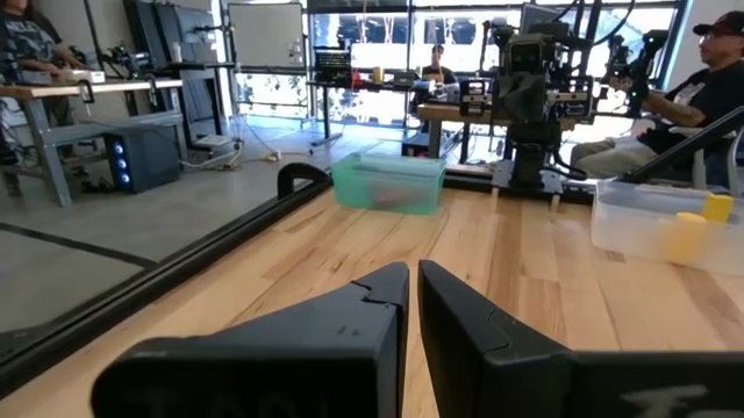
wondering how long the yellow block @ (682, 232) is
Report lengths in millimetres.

67 mm.

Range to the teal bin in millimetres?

628 mm.

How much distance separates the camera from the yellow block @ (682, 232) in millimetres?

470 mm.

